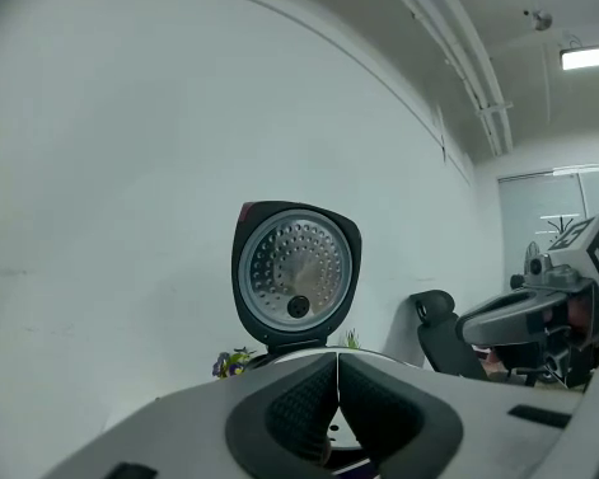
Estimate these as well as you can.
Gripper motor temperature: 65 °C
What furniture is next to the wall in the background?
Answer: Chair
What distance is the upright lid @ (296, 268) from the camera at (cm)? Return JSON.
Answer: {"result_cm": 35.9}
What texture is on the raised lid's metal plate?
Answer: It is covered with small round dimples.
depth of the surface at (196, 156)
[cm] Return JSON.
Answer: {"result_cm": 42.8}
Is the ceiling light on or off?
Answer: On
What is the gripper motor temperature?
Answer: 65 °C
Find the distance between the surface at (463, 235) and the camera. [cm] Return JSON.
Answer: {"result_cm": 133.6}
